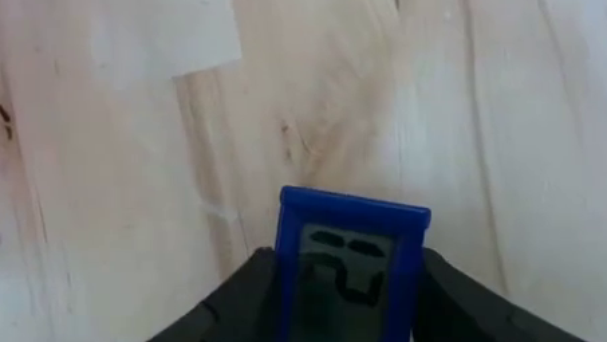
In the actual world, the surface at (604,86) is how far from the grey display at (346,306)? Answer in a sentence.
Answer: The straight-line distance between the surface at (604,86) and the grey display at (346,306) is 7.9 centimeters.
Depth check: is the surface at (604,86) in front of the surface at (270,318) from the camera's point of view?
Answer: no
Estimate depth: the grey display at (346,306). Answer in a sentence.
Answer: The grey display at (346,306) sits 9.3 centimeters from the camera.
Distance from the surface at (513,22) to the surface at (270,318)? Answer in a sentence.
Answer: The distance separating the surface at (270,318) and the surface at (513,22) is roughly 8.9 centimeters.
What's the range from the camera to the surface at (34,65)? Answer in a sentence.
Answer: The surface at (34,65) lies at roughly 12.2 centimeters from the camera.
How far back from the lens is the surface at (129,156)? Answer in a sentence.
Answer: In camera coordinates, the surface at (129,156) has a depth of 11.6 centimeters.
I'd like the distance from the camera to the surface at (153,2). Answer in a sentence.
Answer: By my estimate, the surface at (153,2) is 11.9 centimeters from the camera.
